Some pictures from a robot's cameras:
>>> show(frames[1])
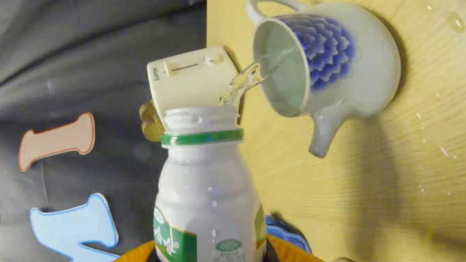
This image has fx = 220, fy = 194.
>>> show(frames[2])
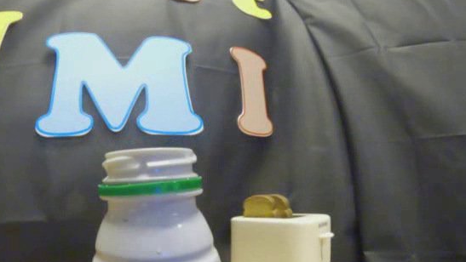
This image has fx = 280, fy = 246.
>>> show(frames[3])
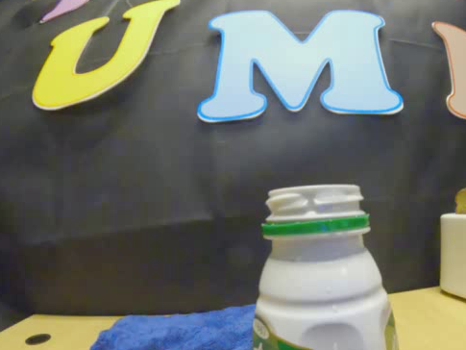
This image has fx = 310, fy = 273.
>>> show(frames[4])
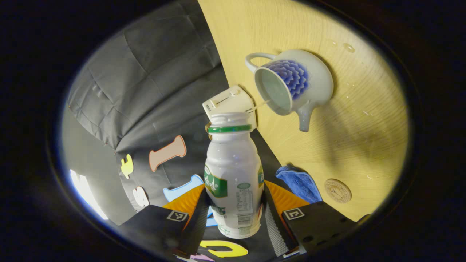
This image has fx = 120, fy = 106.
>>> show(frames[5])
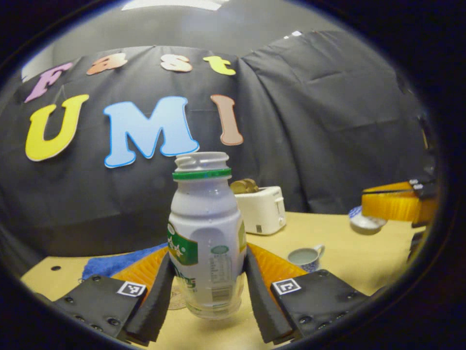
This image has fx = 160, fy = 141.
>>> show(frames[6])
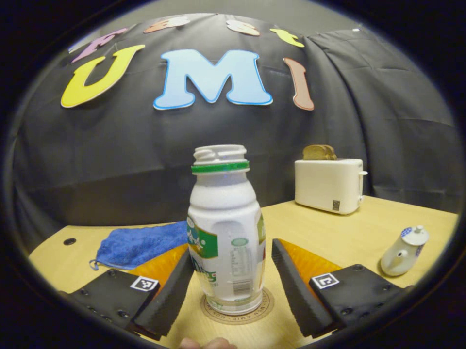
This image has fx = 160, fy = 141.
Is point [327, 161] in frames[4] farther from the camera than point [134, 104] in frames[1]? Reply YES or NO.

NO.

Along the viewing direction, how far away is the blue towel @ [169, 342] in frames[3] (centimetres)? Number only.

34.3

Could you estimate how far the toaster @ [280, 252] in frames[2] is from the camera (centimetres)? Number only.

51.4

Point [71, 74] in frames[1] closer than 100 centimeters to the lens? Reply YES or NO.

YES.

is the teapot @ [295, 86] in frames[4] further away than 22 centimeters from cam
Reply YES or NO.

NO.

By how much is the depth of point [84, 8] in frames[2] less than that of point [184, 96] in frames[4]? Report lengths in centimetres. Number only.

11.0

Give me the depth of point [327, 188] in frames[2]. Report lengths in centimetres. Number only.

91.5

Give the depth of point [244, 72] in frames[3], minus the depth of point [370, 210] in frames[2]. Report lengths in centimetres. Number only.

-27.7

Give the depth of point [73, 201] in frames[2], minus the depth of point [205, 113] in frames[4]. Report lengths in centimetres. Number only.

-25.8

